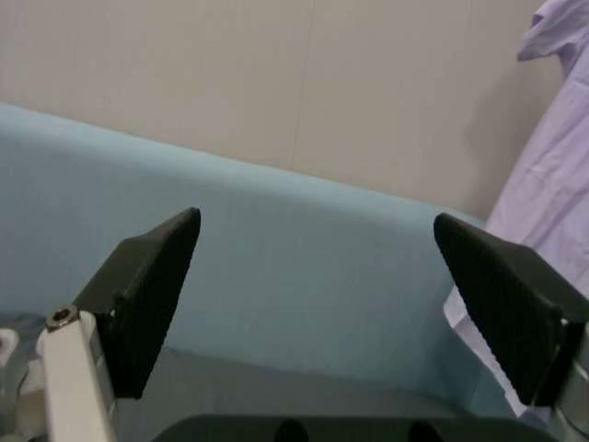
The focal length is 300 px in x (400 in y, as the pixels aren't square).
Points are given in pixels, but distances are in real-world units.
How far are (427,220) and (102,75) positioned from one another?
0.471 meters

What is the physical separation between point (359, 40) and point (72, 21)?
0.404 metres

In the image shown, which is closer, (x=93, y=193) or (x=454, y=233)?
(x=454, y=233)

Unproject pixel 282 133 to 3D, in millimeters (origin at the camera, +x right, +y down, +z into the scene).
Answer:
(-14, -102, 446)

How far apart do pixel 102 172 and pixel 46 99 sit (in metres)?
0.187

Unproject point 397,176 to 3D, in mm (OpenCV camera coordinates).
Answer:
(165, -56, 464)

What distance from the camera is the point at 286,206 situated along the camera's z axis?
0.352 m

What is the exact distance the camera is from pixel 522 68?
1.451 ft

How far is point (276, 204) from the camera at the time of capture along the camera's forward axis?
35.3 cm

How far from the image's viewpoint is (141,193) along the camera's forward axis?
1.120 feet

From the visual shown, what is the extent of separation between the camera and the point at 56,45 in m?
0.414

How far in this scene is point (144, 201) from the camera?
1.124 feet

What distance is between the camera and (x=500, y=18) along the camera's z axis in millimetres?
427

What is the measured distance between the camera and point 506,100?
1.474ft

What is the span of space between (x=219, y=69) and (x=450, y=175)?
37.3cm

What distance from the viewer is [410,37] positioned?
16.88 inches

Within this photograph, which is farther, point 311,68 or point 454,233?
point 311,68

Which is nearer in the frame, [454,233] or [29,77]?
[454,233]

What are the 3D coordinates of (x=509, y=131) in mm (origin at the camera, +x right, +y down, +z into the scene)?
(338, -108, 457)

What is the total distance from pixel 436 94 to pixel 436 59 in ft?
0.122

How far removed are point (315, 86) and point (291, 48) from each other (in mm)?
52
